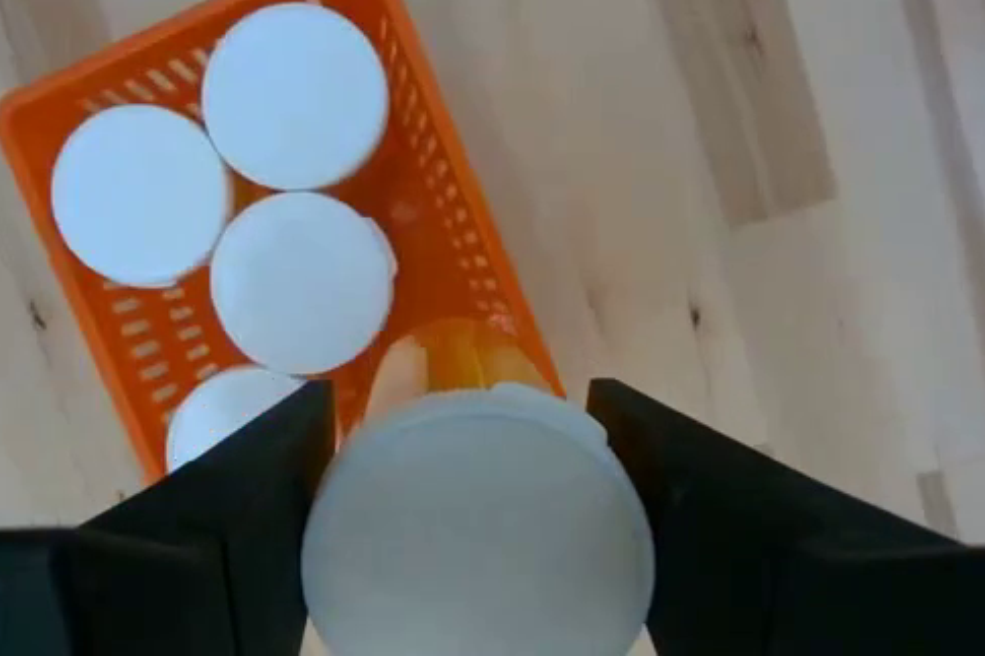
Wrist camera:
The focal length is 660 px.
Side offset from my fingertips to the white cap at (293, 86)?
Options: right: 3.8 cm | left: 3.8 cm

left: 3.8 cm

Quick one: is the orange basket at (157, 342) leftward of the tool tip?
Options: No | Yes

Yes

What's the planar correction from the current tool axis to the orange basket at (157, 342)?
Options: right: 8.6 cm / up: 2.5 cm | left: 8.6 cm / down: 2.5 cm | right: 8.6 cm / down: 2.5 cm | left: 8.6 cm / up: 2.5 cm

left: 8.6 cm / down: 2.5 cm

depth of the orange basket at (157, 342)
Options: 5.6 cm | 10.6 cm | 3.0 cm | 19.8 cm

19.8 cm

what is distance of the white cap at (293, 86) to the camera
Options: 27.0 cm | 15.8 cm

15.8 cm

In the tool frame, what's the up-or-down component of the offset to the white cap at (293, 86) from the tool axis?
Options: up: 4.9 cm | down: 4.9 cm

up: 4.9 cm

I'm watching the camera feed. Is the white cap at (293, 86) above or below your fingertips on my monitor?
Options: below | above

above

